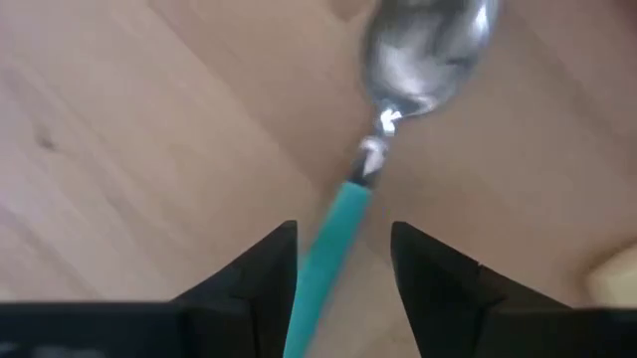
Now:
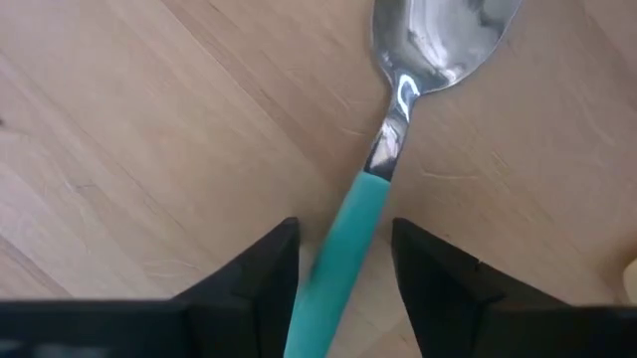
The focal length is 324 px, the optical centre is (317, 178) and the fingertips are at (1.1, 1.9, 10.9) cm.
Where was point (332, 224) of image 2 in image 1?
[322, 227]
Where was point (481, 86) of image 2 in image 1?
[456, 111]
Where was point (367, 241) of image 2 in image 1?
[350, 241]
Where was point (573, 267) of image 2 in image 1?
[544, 270]
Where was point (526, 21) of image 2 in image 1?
[493, 57]
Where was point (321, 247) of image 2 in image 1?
[312, 245]
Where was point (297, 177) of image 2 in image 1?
[291, 186]
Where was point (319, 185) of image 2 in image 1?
[310, 193]
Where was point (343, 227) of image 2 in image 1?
[330, 229]
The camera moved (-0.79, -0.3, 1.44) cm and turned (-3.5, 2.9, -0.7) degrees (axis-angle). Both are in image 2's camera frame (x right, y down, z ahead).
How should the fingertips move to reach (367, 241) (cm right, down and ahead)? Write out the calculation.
Match in image 1: (350, 241)
Lens distortion: small
With the camera's turn undone = (350, 241) rotated by (3.5, -2.9, 0.7) degrees = (333, 221)
Parallax in x = 333 − 367 = -34 px
Pixels from centre = 333 − 317 = 16 px
Depth = (focal length × move right − pixels from centre × move ahead) / parallax = (324 × (-0.79) − 16 × 1.44) / (-34) = (-255.96 − 23.04) / (-34) = -279 / (-34) = 8.2 cm
Right of the camera = (x − centre x) × depth / focal length = (367 − 317) × 8.2 / 324 = 1.3 cm
Down from the camera = (y − centre y) × depth / focal length = (241 − 178) × 8.2 / 324 = 1.6 cm
From the fingertips = (right, down, depth) − fingertips = (1.3, 1.6, 8.2) − (1.1, 1.9, 10.9) = (0.2, -0.3, -2.7) cm
Between the fingers? maybe
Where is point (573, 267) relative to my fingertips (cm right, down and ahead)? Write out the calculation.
Match in image 1: (544, 270)
Lens distortion: small
With the camera's turn undone = (544, 270) rotated by (3.5, -2.9, 0.7) degrees = (516, 249)
Parallax in x = 516 − 573 = -57 px
Pixels from centre = 516 − 317 = 199 px
Depth = (focal length × move right − pixels from centre × move ahead) / parallax = (324 × (-0.79) − 199 × 1.44) / (-57) = (-255.96 − 286.56) / (-57) = -542.52 / (-57) = 9.5 cm
Right of the camera = (x − centre x) × depth / focal length = (573 − 317) × 9.5 / 324 = 7.5 cm
Down from the camera = (y − centre y) × depth / focal length = (267 − 178) × 9.5 / 324 = 2.6 cm
From the fingertips = (right, down, depth) − fingertips = (7.5, 2.6, 9.5) − (1.1, 1.9, 10.9) = (6.4, 0.7, -1.4) cm
Between the fingers? no
